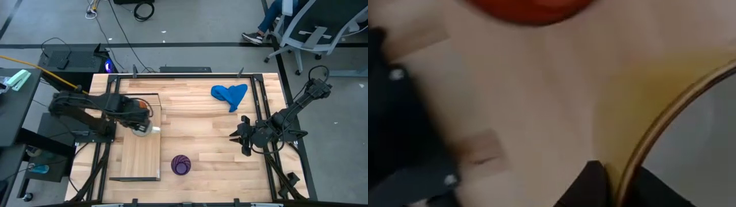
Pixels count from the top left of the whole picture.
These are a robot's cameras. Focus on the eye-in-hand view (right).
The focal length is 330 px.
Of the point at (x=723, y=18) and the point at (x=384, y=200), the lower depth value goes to the point at (x=723, y=18).
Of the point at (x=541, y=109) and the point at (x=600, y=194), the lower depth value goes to the point at (x=600, y=194).
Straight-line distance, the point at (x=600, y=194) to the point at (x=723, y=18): 11.1 inches.
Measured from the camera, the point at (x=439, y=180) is 13.2 inches away.
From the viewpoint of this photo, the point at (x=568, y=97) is 11.6 inches away.
